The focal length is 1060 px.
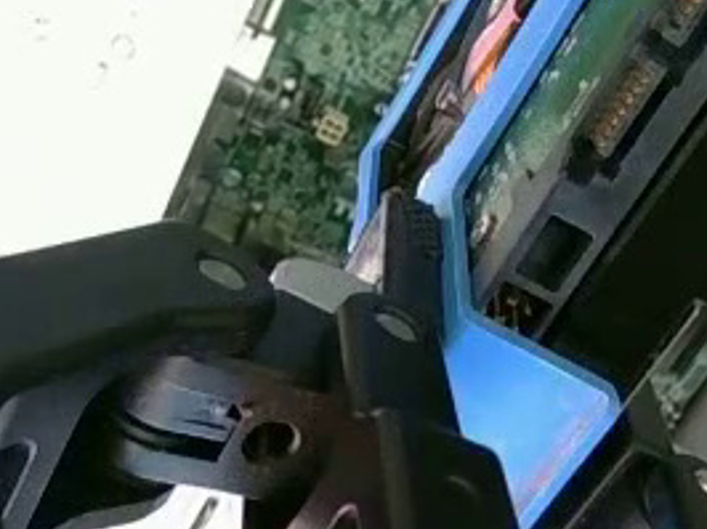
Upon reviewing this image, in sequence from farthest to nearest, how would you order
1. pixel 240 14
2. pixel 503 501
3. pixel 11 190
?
pixel 11 190 > pixel 240 14 > pixel 503 501

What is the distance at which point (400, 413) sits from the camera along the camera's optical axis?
98 millimetres

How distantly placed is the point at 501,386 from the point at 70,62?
0.198 m

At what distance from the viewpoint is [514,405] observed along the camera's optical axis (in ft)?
0.449

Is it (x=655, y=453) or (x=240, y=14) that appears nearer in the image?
(x=655, y=453)

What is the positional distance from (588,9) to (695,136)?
0.097 ft

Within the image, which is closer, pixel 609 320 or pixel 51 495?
pixel 51 495

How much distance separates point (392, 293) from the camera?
0.135 meters

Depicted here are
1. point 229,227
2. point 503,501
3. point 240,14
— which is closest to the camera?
point 503,501

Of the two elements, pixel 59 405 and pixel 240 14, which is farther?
pixel 240 14

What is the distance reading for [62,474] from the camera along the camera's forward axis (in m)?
0.104

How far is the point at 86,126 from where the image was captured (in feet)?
0.993

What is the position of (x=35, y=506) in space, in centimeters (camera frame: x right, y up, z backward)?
(-3.1, -2.3, -10.1)

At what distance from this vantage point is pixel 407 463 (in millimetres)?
92

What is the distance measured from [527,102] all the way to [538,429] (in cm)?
5.0

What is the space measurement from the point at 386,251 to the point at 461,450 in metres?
0.055

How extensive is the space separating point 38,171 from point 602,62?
212 millimetres

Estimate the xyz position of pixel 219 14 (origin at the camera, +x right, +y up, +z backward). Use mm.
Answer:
(-35, 65, -289)

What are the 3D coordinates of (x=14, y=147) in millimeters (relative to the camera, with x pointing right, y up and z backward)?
(-94, 32, -306)

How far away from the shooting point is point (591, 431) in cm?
13.6

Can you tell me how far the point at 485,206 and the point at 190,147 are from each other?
0.532 ft

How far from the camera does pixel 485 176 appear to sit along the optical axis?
6.43 inches

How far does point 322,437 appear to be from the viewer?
0.110 m
